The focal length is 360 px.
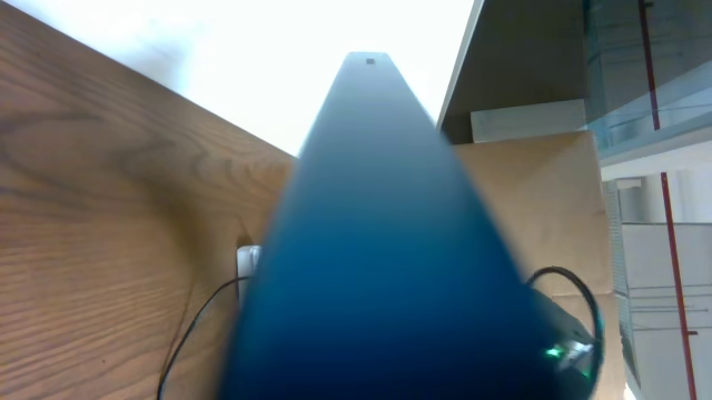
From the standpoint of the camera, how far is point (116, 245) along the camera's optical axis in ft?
1.138

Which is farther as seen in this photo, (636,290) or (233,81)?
(636,290)

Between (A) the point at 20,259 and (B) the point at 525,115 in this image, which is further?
(B) the point at 525,115

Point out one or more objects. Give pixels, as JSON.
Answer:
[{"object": "phone", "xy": [373, 222]}]

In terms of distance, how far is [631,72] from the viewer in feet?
8.381

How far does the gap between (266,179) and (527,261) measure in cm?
65.4

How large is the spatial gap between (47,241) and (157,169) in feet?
0.499

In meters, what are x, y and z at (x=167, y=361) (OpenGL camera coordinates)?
(-0.216, -0.182, -0.404)

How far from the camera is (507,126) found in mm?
2852

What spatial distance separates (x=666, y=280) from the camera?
2421mm

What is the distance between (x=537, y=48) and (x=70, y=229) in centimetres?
92.8

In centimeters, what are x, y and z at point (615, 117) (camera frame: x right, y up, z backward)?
(195.3, 63.3, -272.4)

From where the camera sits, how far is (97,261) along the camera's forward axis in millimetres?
324

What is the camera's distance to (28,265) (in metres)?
0.264

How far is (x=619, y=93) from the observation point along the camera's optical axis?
2581 mm

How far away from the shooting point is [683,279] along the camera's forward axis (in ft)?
7.848

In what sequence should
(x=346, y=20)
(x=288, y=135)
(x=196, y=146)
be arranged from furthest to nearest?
(x=288, y=135) → (x=196, y=146) → (x=346, y=20)

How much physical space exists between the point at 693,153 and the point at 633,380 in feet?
5.096
